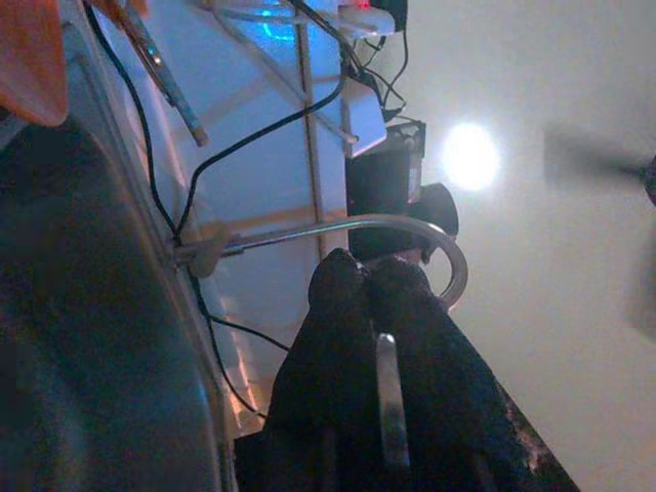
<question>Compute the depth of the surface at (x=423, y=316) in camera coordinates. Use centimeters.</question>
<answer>It's about 7.3 cm away.</answer>
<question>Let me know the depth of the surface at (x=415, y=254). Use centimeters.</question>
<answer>Looks like 75.2 cm.</answer>
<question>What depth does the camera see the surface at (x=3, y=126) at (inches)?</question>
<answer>About 7.2 in from the camera.</answer>
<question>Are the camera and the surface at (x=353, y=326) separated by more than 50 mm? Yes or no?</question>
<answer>Yes.</answer>
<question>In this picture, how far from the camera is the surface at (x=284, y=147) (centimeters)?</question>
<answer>It's 48.9 cm away.</answer>
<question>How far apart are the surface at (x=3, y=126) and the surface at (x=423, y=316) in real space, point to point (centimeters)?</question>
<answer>Around 20.7 cm.</answer>
